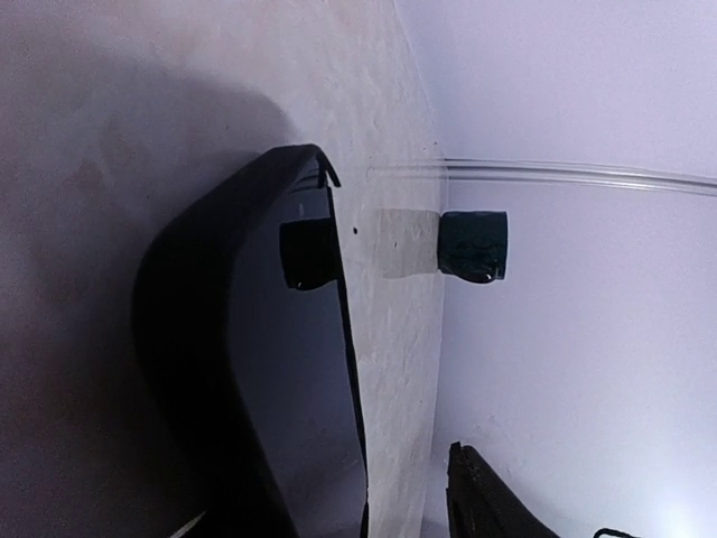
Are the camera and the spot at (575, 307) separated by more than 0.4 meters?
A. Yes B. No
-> A
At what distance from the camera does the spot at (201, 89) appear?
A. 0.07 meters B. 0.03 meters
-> A
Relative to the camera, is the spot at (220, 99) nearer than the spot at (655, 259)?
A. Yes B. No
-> A
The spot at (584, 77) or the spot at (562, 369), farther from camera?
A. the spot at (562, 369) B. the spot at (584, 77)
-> A
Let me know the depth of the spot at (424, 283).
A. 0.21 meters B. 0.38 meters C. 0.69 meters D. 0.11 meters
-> B
